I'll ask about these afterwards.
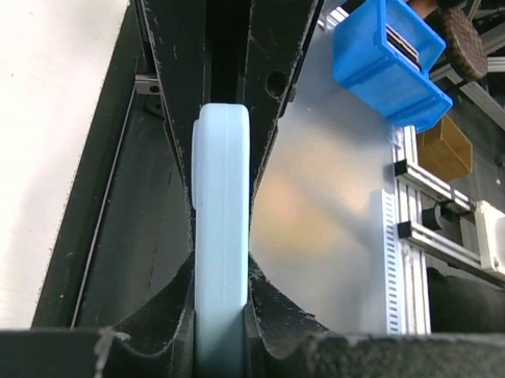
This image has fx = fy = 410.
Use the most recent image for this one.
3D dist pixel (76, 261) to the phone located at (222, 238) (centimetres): 32.6
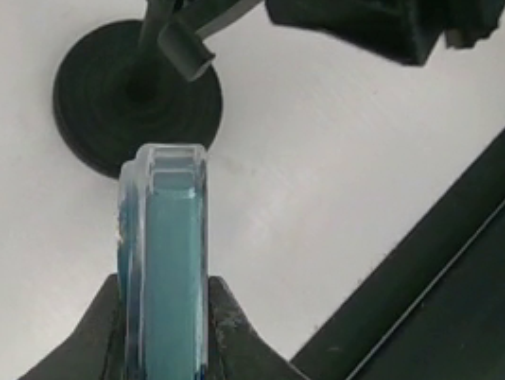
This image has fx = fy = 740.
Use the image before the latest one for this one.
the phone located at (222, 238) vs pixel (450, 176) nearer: phone located at (222, 238)
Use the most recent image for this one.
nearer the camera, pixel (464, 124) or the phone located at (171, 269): phone located at (171, 269)
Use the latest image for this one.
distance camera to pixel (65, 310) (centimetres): 44.0
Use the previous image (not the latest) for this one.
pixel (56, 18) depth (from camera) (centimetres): 43.6
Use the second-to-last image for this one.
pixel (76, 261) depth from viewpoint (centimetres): 37.3
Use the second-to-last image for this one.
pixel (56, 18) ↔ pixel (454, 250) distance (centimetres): 77.0
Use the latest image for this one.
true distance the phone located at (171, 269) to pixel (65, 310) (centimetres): 35.5
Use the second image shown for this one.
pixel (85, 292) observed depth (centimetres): 44.7
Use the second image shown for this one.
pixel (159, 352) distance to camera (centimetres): 10.2
